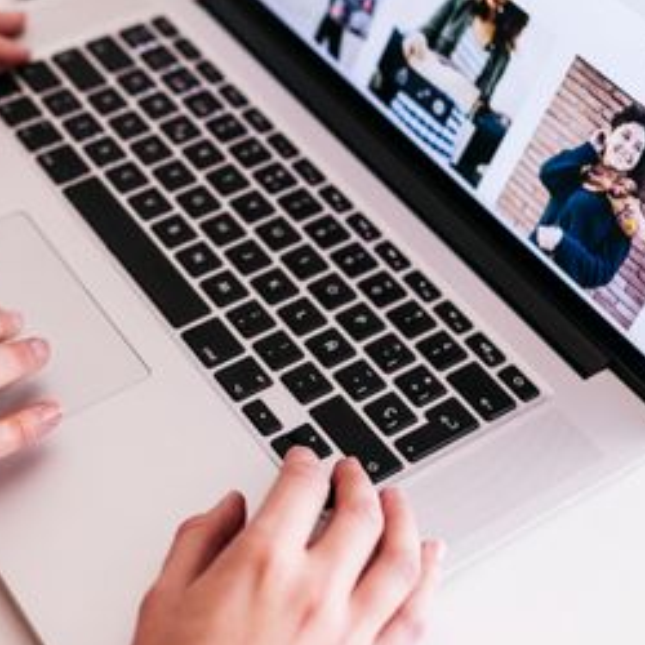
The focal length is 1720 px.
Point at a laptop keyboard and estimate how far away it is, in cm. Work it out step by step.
Position in the image: (256, 256)
Opposite edges: (34, 60), (457, 437)
Span in pixels = √((457 - 34)² + (437 - 60)²) = 567 px
True span ≈ 23.5 cm
Distance from the camera = focal length × true span / span in pixels = 1720 × 23.5 / 567 = 71.3 cm
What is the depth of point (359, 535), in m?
0.603
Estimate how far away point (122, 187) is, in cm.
74.2
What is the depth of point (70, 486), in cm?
63.9
